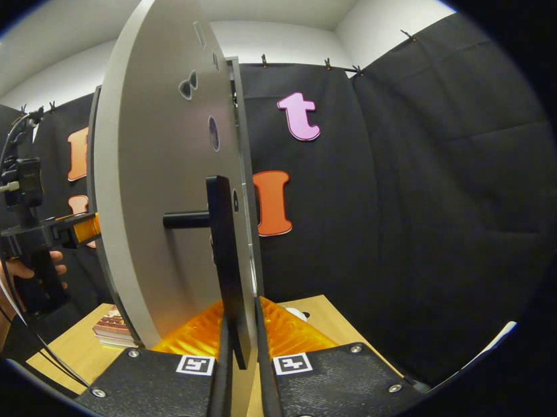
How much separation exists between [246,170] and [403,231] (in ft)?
3.051

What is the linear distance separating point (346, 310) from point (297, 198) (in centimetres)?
74.9

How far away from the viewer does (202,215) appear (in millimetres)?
124

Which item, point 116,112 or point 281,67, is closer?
point 116,112

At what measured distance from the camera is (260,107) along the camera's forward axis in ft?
3.048

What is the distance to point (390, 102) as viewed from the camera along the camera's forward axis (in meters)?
0.930

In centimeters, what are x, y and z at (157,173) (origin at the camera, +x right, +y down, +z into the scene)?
(-7.4, -2.5, 11.5)

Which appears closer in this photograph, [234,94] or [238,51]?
[234,94]

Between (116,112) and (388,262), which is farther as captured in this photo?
(388,262)

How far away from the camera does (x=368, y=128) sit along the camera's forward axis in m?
1.106

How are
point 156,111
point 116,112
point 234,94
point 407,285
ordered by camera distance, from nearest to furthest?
point 116,112
point 156,111
point 234,94
point 407,285

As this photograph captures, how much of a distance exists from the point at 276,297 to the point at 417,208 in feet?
2.717

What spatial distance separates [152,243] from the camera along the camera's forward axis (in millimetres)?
104

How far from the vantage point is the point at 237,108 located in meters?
0.404

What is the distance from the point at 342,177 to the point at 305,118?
37.4cm

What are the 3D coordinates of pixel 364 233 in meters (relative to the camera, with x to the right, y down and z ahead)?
(0.451, 0.145, 1.044)

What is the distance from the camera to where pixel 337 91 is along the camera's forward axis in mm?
1047

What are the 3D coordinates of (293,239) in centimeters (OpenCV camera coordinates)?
(6.9, 15.7, 96.0)

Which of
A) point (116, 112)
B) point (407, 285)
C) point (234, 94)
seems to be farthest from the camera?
point (407, 285)

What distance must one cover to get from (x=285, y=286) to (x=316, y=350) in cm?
94.7

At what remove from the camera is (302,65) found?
1010mm

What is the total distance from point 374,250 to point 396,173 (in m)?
0.469

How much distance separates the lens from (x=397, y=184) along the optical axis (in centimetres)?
98.9
